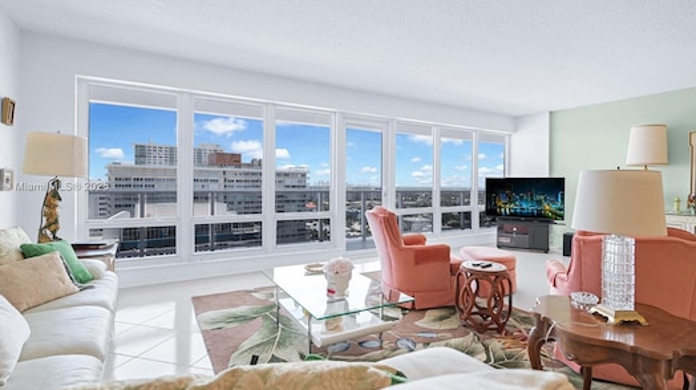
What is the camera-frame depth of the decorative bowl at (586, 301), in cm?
185.4
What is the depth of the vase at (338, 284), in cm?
262.3
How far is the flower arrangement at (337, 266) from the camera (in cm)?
260.5
